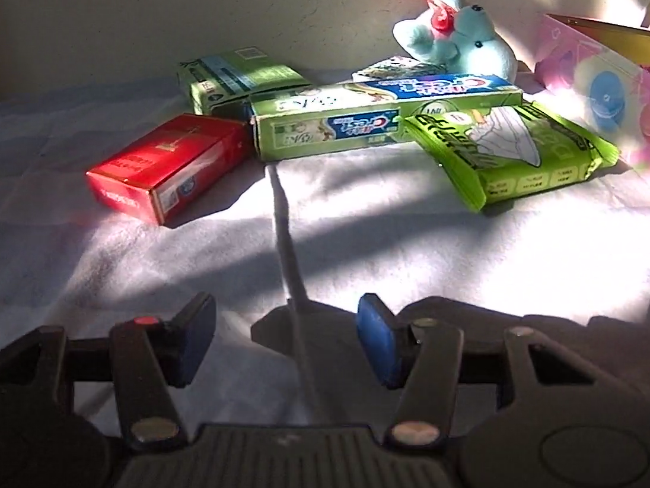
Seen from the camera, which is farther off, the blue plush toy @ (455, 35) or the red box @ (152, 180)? the blue plush toy
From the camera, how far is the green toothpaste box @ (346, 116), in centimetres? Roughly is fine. 27 centimetres
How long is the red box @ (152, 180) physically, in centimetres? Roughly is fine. 9 centimetres
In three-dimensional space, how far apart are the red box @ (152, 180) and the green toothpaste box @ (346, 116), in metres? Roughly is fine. 0.12 metres
